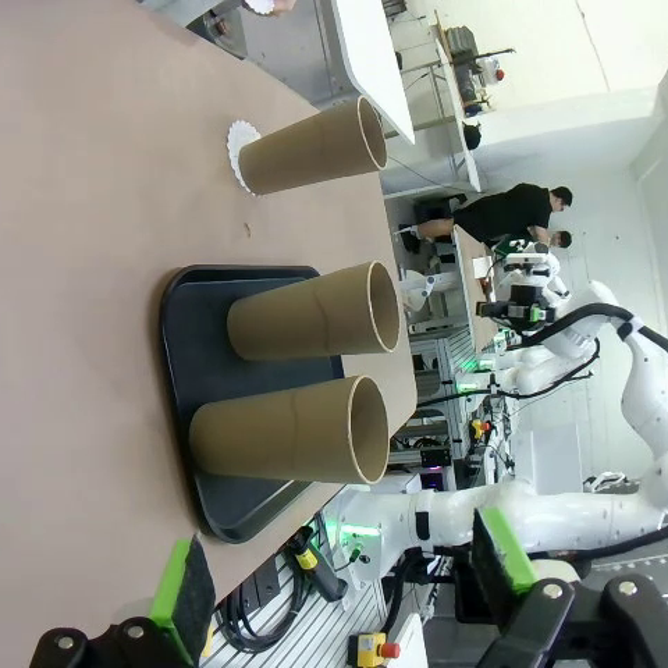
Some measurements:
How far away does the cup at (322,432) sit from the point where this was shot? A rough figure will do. Approx. 36 cm
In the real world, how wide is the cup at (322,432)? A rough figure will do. Approx. 7 cm
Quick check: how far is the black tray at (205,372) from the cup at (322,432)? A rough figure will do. Approx. 15 cm
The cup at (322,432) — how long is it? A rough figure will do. Approx. 17 cm
